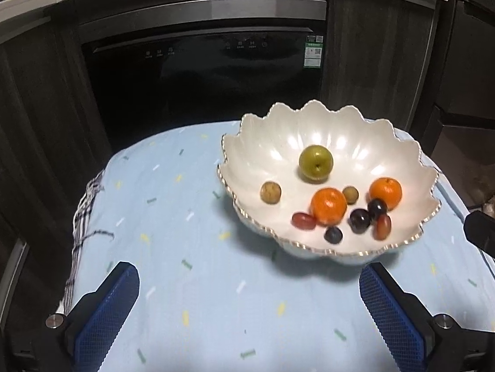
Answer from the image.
Query: Please estimate how far the green fruit at pixel (317, 159) lies from the light blue cloth at pixel (246, 350). Use mm. Roughly is fine. Leave out the unit.
Result: 246
Query: open gripper how much for the green fruit at pixel (317, 159) in mm? Roughly is fine. Leave out the unit.
Result: 47
Query: The white scalloped bowl and the light blue cloth: which of them is farther from the lens?
Result: white scalloped bowl
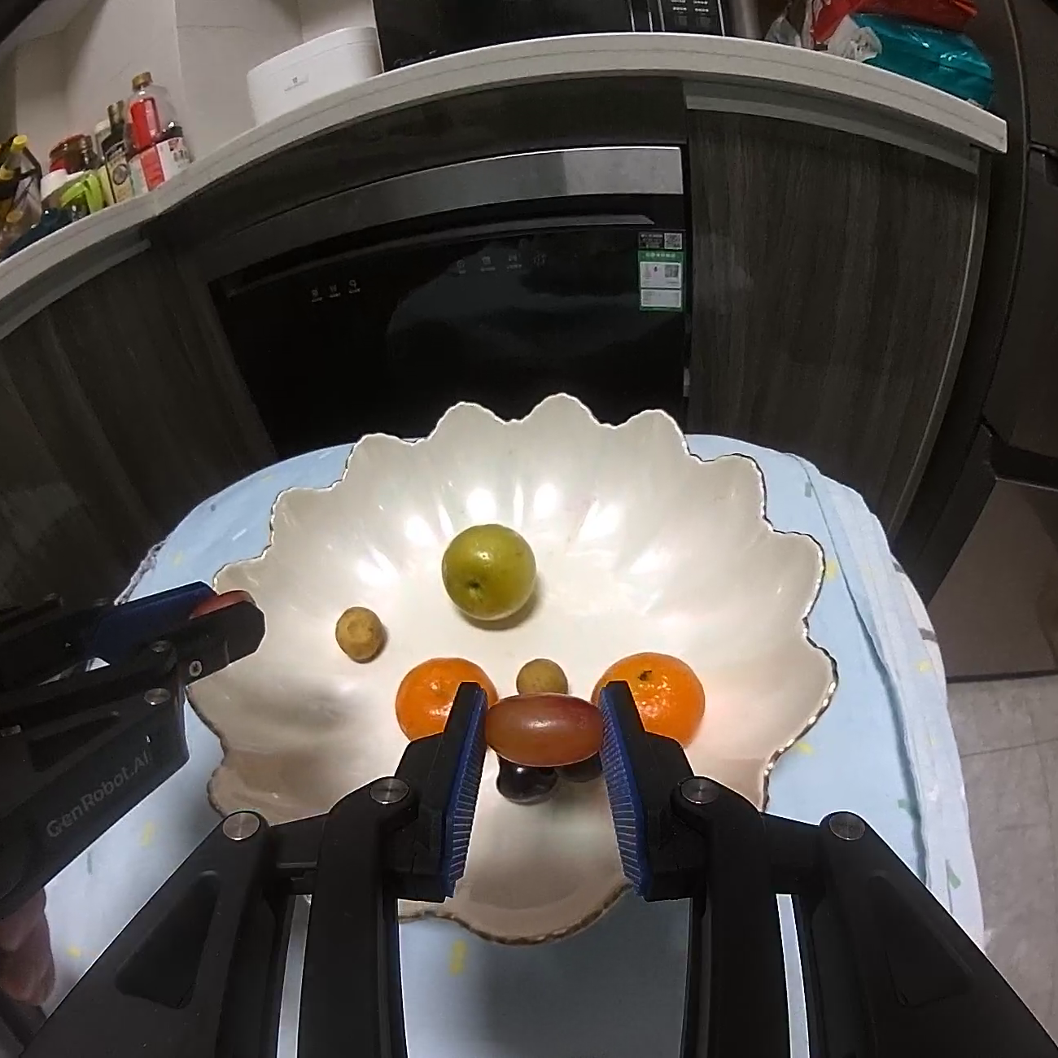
Query: Please estimate how far the blueberry at pixel (523, 784) lies from the green fruit at pixel (487, 567). Use mm. Roughly is fine. Leave out the unit.
Result: 102
Query: The blueberry at pixel (523, 784) and the green fruit at pixel (487, 567): which of them is farther from the lens?
Result: green fruit
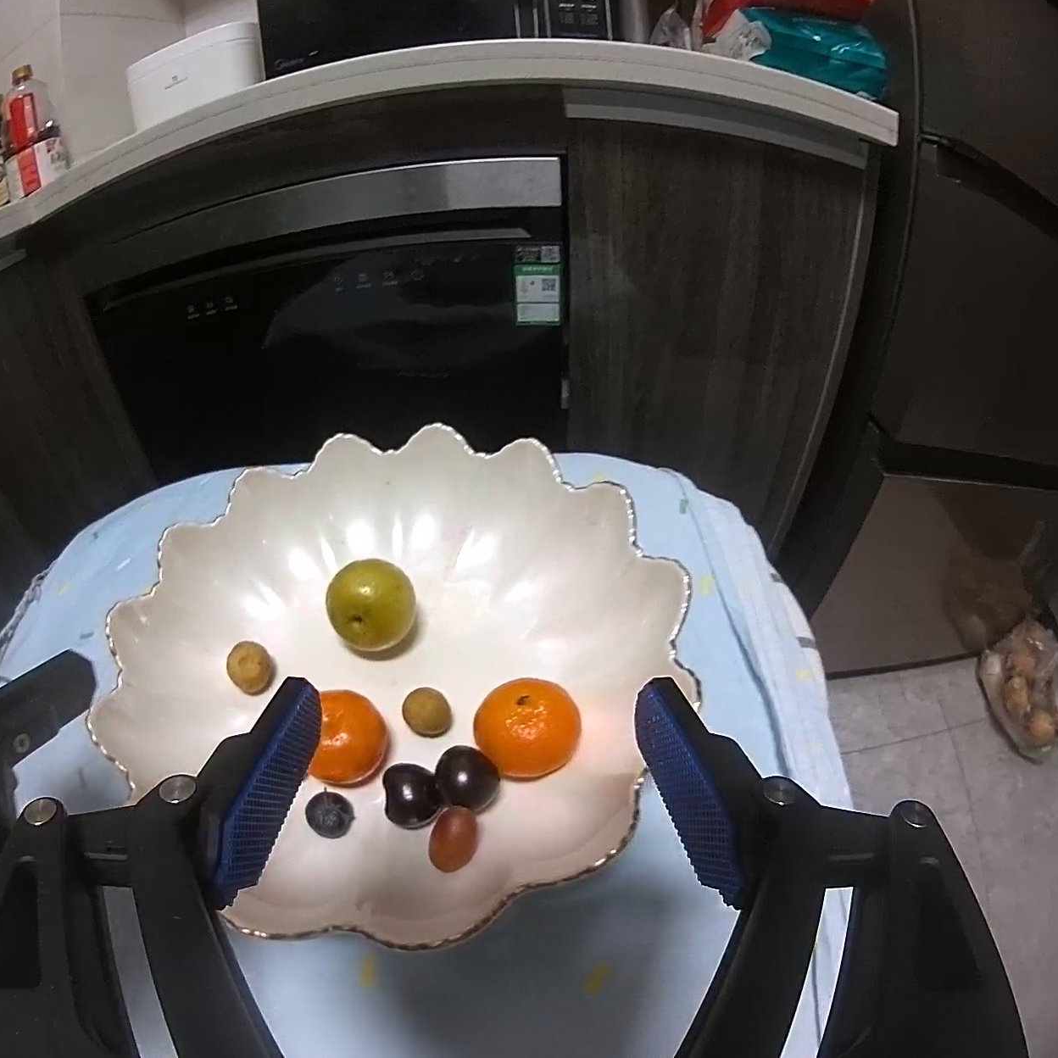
Query: Please estimate how far the white scalloped bowl at pixel (529, 573) lies from the green fruit at pixel (369, 600). Use mm. Roughly is fine. Leave out the unit.
Result: 93
Query: The white scalloped bowl and the green fruit at pixel (369, 600): which of them is farther from the lens?
Result: white scalloped bowl
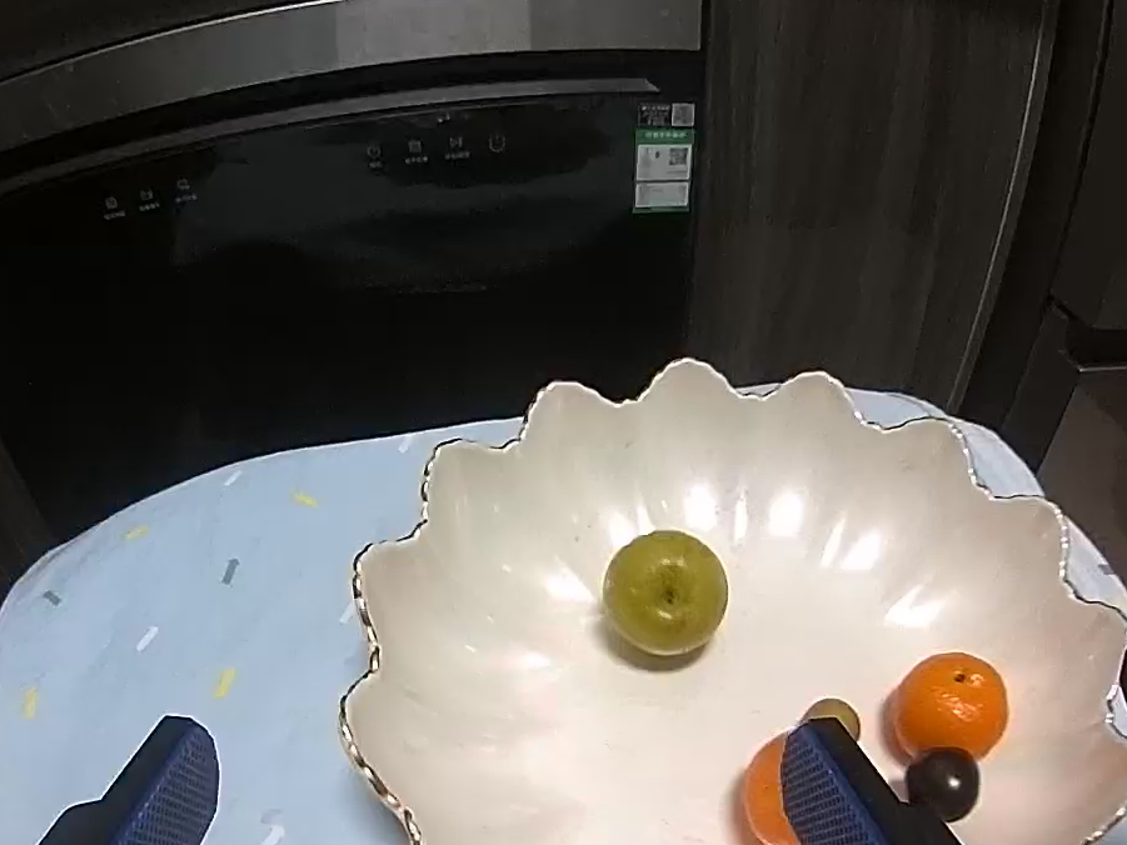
Query: Please estimate how far the scalloped white bowl at pixel (559, 779) lies from the green fruit at pixel (664, 581). Use mm. Roughly is fine. Leave out the unit.
Result: 82
